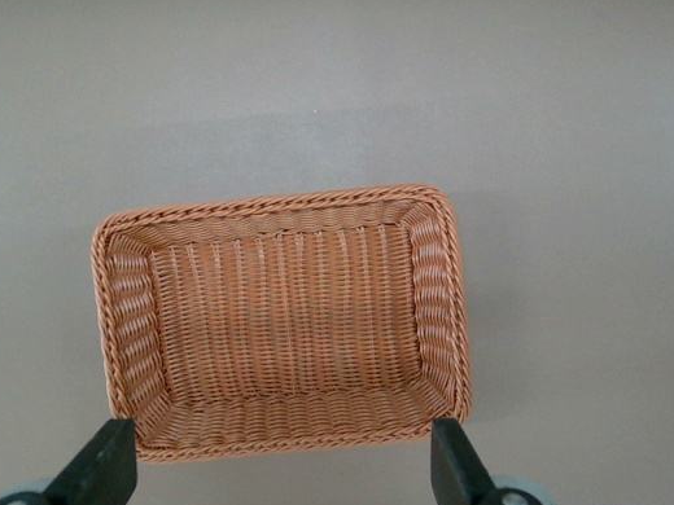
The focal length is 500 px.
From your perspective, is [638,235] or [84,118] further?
[638,235]

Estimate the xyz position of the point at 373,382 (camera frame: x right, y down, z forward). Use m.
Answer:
(0.038, 0.137, 0.535)

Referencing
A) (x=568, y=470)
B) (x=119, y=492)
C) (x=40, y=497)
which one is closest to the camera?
(x=40, y=497)

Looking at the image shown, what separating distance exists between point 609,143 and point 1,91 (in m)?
0.638

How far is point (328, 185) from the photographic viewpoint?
0.524 meters

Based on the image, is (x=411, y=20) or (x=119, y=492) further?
(x=411, y=20)

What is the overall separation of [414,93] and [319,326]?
262 mm

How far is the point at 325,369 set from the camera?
0.532 meters

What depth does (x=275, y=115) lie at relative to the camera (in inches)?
20.30

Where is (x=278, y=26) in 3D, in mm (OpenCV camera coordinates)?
(-61, -233, 509)

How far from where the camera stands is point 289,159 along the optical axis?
0.520 meters

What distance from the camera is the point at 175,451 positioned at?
475 millimetres

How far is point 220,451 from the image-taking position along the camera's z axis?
1.559 ft

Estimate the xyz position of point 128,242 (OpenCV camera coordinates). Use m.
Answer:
(-0.203, -0.010, 0.480)

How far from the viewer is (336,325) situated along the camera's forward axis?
52.8 cm

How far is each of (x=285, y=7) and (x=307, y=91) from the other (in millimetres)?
89

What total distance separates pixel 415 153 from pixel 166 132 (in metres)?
0.260

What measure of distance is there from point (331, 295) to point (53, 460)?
34.9 cm

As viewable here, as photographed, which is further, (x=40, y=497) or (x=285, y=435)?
(x=285, y=435)

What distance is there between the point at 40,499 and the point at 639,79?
0.617 metres

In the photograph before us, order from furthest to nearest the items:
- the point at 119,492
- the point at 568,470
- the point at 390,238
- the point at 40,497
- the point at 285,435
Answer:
the point at 568,470 → the point at 390,238 → the point at 285,435 → the point at 119,492 → the point at 40,497

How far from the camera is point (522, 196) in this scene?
0.535m

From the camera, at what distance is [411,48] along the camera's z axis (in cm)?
51.7
